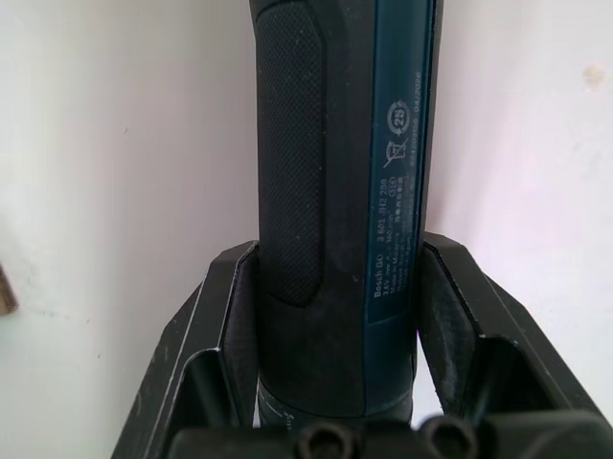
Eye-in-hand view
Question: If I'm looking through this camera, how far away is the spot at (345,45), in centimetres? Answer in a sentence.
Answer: The depth of the spot at (345,45) is 6.3 centimetres.

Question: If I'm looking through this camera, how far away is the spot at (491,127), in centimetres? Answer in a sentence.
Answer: The depth of the spot at (491,127) is 10.0 centimetres.

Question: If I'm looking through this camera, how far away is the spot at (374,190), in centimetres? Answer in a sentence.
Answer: The depth of the spot at (374,190) is 6.8 centimetres.

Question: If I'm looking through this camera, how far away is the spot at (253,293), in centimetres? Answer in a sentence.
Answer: The depth of the spot at (253,293) is 8.2 centimetres.

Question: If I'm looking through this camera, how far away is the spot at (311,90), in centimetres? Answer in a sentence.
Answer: The depth of the spot at (311,90) is 6.7 centimetres.

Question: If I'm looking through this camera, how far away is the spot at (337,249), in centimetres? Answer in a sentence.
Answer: The depth of the spot at (337,249) is 7.0 centimetres.

